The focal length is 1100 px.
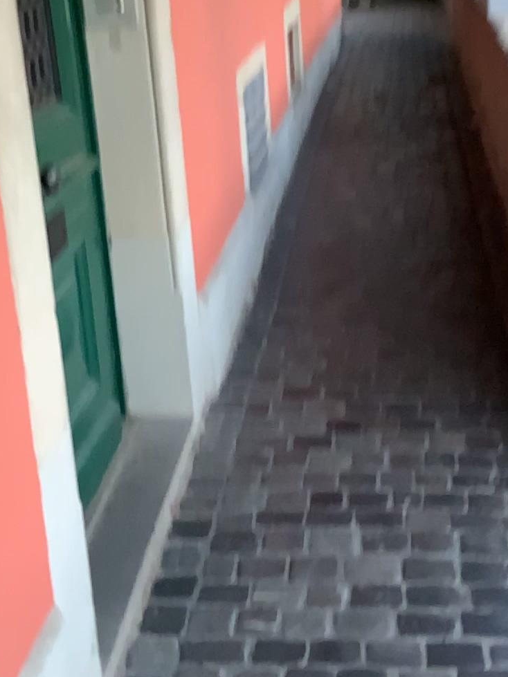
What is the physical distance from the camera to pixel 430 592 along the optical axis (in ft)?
7.58

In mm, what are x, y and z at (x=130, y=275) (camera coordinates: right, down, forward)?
(-311, -158, 2769)

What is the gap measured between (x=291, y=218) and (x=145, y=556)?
2563 millimetres

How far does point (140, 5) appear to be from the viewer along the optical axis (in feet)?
8.63

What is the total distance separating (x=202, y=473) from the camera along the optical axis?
111 inches

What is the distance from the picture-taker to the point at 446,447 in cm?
288

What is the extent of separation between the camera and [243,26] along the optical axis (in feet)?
13.5

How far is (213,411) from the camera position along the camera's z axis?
317 centimetres

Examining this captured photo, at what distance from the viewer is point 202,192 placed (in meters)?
3.45

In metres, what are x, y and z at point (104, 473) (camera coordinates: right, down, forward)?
(-0.35, 0.31, 2.64)

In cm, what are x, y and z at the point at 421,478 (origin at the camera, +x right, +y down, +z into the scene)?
(41, 34, 274)

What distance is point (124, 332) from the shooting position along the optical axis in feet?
9.14

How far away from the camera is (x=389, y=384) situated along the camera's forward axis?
10.6 feet
